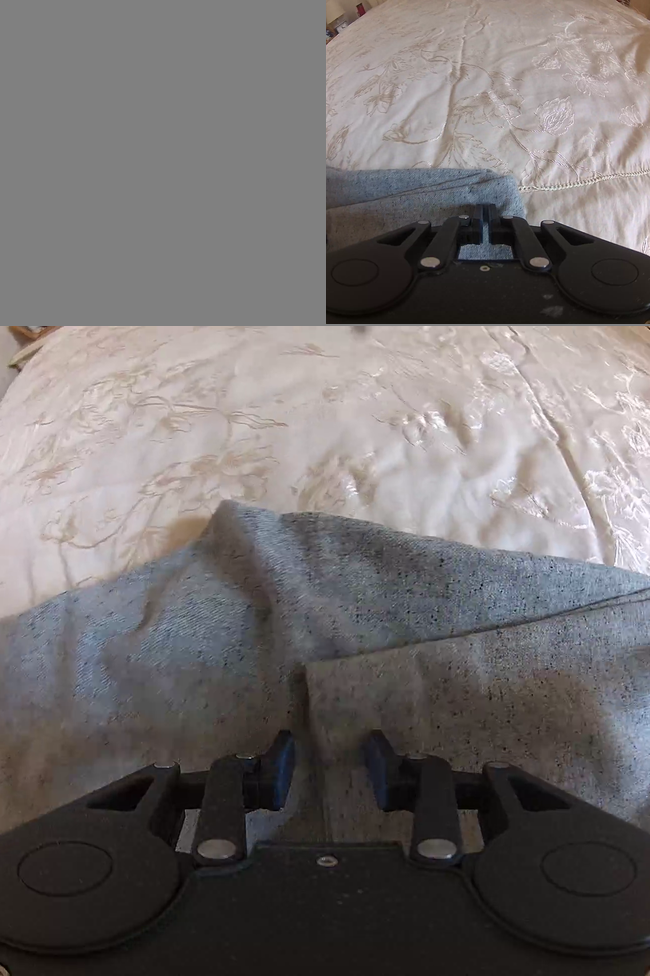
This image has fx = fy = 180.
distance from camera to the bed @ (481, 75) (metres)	0.209
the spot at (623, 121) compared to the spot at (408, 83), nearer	spot at (623, 121)
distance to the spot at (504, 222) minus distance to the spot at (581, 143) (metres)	-0.061
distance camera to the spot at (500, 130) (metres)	0.170
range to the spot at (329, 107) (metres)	0.232
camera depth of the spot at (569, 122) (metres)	0.170
